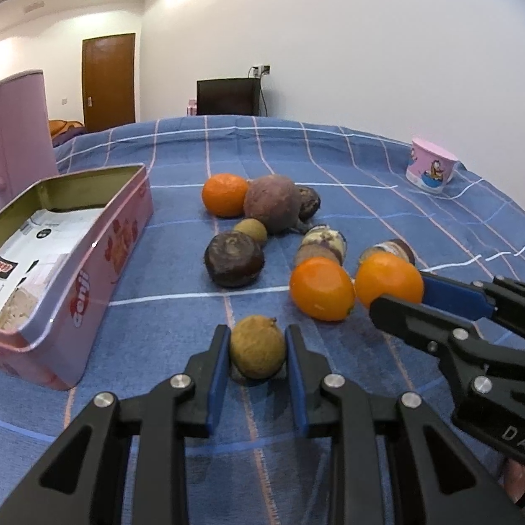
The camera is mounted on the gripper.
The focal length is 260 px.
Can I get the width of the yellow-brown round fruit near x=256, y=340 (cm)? Probably around 2.4 centimetres.
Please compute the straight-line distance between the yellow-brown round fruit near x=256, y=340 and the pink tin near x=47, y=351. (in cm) Roughly 9.5 centimetres.
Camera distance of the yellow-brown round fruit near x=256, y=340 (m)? About 0.103 metres.
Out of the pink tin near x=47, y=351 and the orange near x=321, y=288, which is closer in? The closer one is the pink tin.
